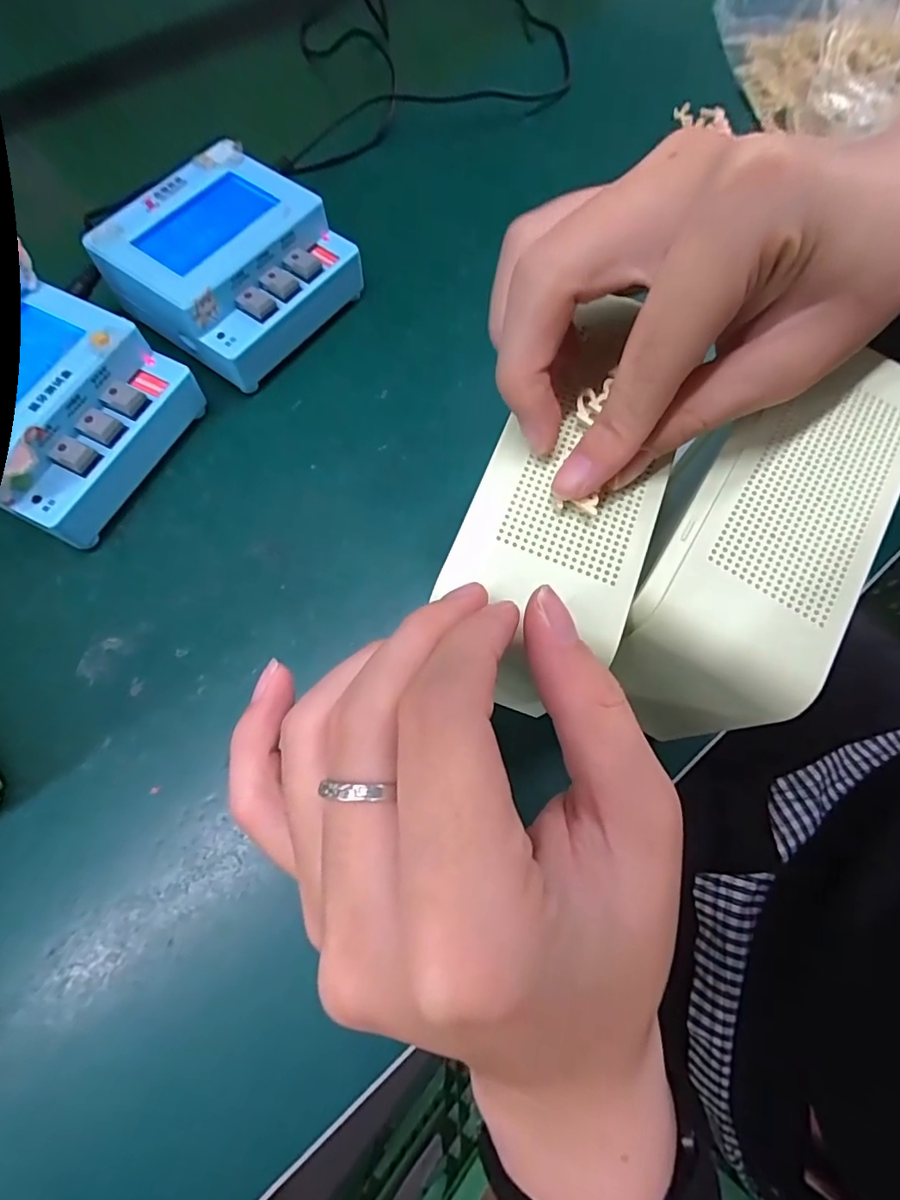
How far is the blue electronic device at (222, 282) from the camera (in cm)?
29.8
